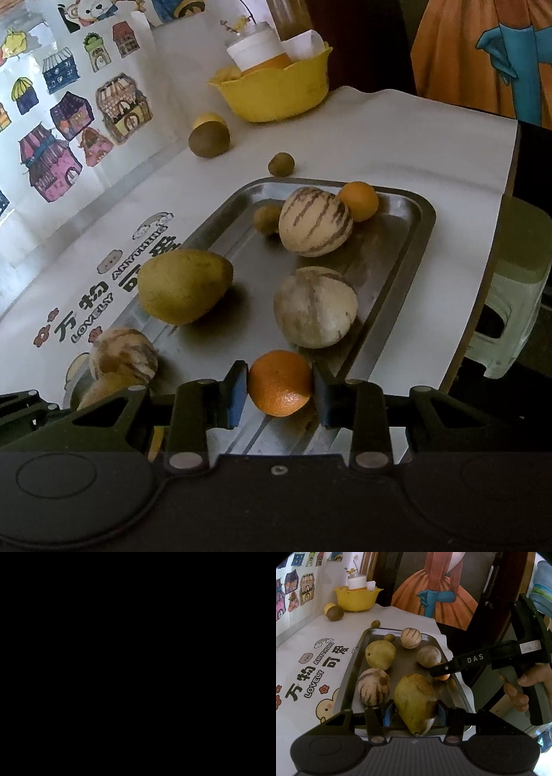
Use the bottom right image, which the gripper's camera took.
Prompt: width of the yellow-green mango at (415, 703) in metres?
Response: 0.047

